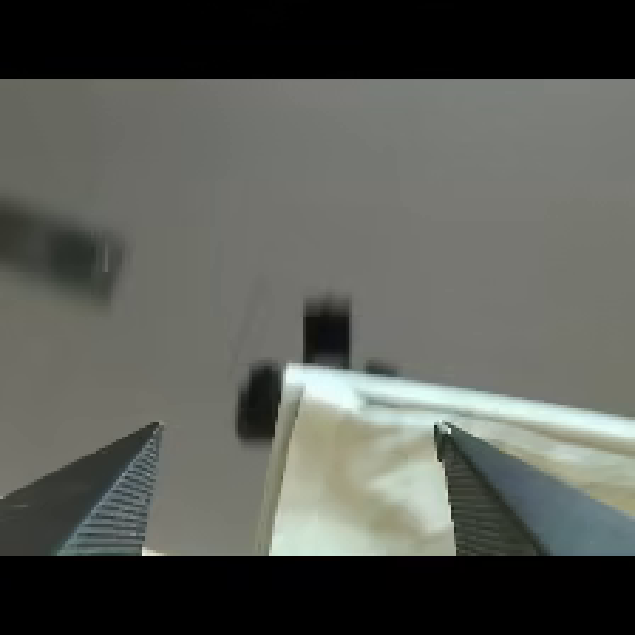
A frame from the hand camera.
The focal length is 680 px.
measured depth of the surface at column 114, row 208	33 cm
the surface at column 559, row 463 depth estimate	32 cm
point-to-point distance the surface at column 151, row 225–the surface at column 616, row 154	22 cm
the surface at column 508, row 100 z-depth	31 cm
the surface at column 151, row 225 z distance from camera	33 cm
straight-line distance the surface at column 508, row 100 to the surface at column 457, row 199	5 cm
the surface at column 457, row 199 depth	32 cm
